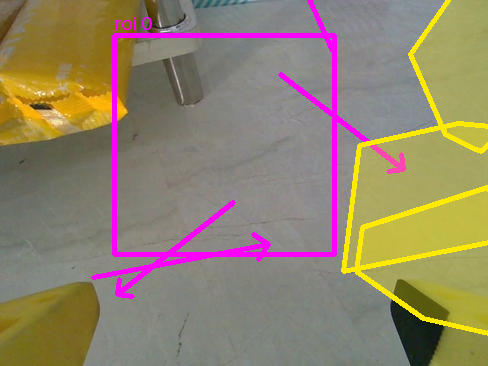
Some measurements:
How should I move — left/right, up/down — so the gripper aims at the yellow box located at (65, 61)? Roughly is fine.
Move the gripper 9 centimeters to the left and 6 centimeters up.
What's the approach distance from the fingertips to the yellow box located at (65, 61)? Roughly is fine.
It's 9 centimeters.
